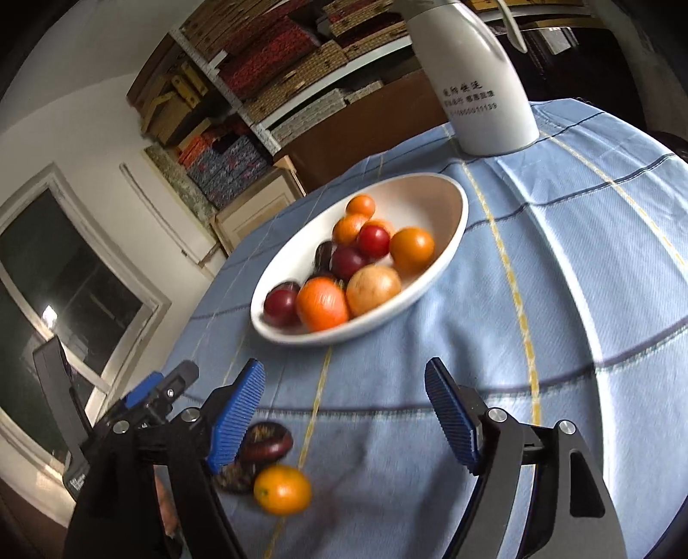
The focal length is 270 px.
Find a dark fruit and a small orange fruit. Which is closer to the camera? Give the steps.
Dark fruit: pixel (347, 261), depth: about 23.3 cm
Small orange fruit: pixel (283, 492), depth: about 11.9 cm
Depths: 11.9 < 23.3
Answer: small orange fruit
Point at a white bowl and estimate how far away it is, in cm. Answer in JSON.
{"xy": [428, 201], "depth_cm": 27.8}
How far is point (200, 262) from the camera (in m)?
1.39
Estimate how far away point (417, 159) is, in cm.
43.0
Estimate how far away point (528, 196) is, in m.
0.20
